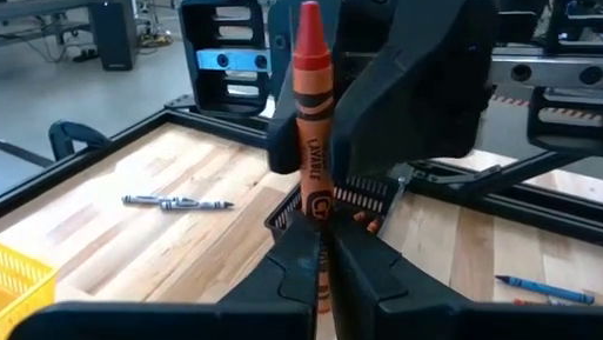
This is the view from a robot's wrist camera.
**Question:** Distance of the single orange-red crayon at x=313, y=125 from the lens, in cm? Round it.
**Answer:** The single orange-red crayon at x=313, y=125 sits about 9cm away.

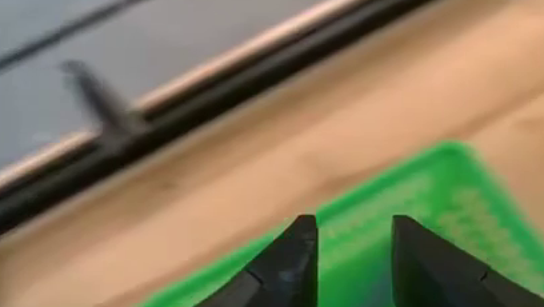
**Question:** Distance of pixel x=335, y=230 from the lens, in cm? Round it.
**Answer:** Pixel x=335, y=230 sits about 19cm away.

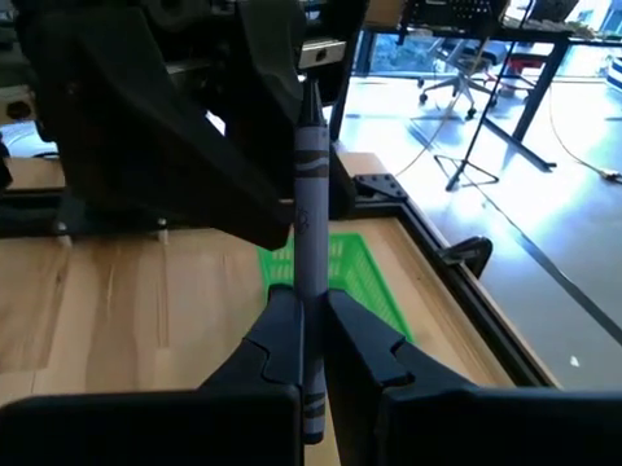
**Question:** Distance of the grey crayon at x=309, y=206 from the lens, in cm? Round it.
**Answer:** The grey crayon at x=309, y=206 sits about 10cm away.

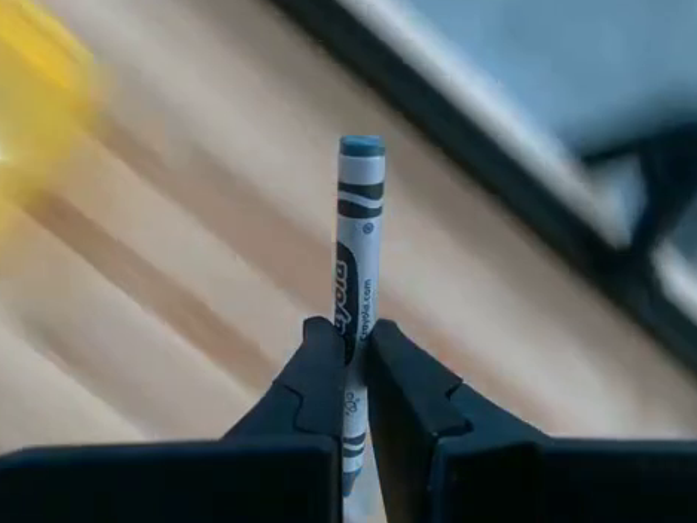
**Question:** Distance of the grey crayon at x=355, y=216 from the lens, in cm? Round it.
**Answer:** The grey crayon at x=355, y=216 sits about 9cm away.

